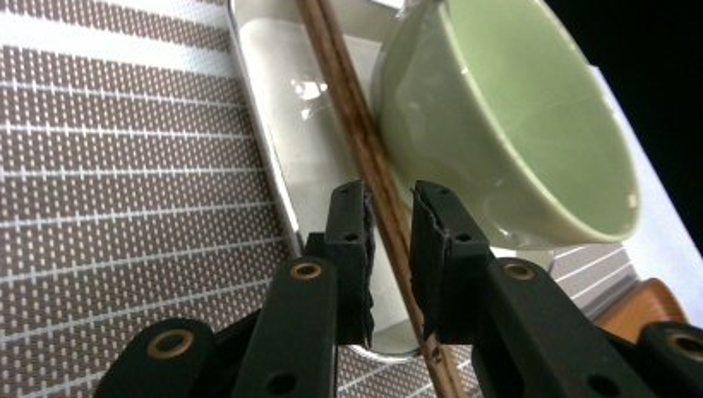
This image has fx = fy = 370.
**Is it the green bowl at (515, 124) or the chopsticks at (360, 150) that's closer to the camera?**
the chopsticks

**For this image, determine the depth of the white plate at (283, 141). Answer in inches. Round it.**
approximately 5 in

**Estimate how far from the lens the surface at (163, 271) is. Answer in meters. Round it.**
approximately 0.10 m

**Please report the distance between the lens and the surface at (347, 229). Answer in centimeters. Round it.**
approximately 8 cm

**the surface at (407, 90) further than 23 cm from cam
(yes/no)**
no

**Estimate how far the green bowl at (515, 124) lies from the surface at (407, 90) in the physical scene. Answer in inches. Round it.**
approximately 4 in

